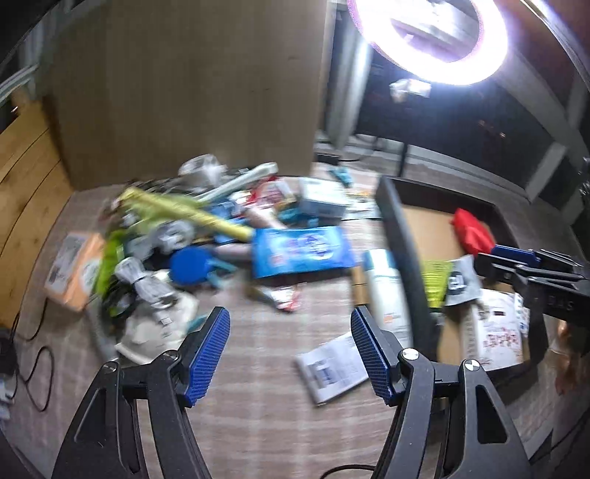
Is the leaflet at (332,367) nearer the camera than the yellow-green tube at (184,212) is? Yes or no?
Yes.
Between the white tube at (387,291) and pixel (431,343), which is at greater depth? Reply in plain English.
In this photo, of the white tube at (387,291) and pixel (431,343), the more distant one is the white tube at (387,291).
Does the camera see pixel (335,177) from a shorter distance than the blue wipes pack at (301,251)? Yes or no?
No.
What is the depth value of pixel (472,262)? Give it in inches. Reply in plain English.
Pixel (472,262) has a depth from the camera of 9.8 inches.
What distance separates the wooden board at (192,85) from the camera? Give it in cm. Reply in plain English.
The wooden board at (192,85) has a depth from the camera of 25.4 centimeters.
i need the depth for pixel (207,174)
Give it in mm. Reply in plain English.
Along the camera's viewing axis, pixel (207,174) is 313 millimeters out.
